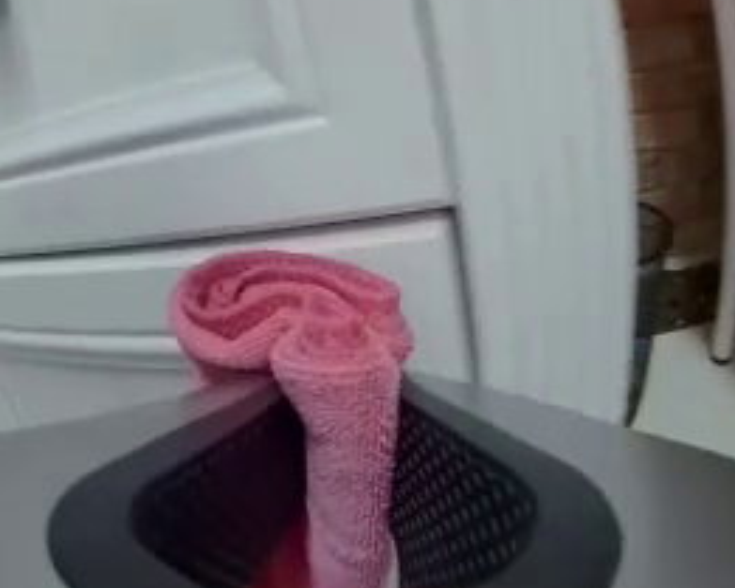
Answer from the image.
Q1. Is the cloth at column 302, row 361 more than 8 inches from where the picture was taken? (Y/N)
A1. N

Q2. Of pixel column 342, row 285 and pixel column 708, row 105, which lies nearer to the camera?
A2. Pixel column 342, row 285

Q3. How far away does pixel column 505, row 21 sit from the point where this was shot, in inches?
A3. 3.6 inches

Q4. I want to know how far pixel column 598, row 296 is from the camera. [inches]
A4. 5.1 inches

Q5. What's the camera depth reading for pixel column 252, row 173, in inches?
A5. 4.7 inches

